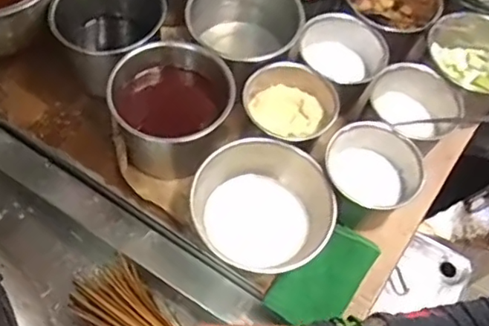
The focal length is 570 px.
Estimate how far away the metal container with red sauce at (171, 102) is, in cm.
75.1
